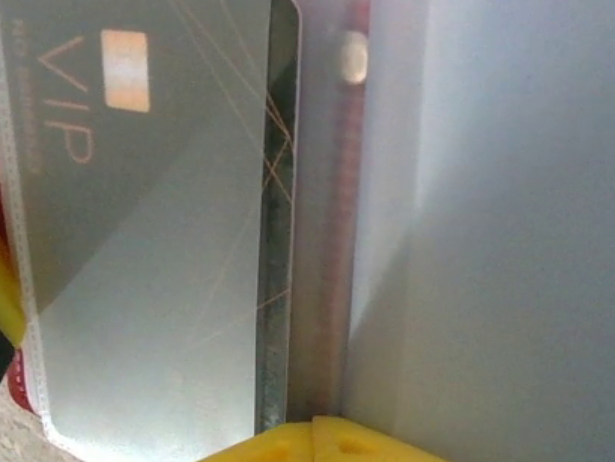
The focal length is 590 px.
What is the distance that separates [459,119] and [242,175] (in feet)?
0.107

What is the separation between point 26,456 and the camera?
0.500 feet

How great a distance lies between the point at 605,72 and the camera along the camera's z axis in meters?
0.061

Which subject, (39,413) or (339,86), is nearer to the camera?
(339,86)

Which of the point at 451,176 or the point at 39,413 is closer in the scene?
the point at 451,176

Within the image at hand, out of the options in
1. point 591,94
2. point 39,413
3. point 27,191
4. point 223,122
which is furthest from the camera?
point 39,413

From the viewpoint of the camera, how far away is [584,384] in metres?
0.072

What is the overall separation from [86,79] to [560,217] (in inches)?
2.91

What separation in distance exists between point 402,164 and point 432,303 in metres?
0.019

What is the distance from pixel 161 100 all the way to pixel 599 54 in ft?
0.195

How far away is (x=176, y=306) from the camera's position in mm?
100

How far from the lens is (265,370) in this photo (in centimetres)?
9.6

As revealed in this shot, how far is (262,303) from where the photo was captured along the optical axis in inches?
3.64

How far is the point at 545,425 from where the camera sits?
0.076 metres

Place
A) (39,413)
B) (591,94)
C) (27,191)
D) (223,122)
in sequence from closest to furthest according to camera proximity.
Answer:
(591,94) < (223,122) < (27,191) < (39,413)

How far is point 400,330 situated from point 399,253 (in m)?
0.011

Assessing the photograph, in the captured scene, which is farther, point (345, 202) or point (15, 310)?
point (15, 310)

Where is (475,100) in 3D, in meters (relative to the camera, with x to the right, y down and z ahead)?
(0.020, -0.015, 0.068)

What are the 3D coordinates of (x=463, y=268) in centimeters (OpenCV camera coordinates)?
(2.0, 0.5, 7.5)

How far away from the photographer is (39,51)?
97 millimetres

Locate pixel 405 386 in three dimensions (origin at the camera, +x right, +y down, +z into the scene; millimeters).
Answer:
(14, 22, 84)

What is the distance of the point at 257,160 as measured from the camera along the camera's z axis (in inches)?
3.35

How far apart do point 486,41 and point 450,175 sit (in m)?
0.016
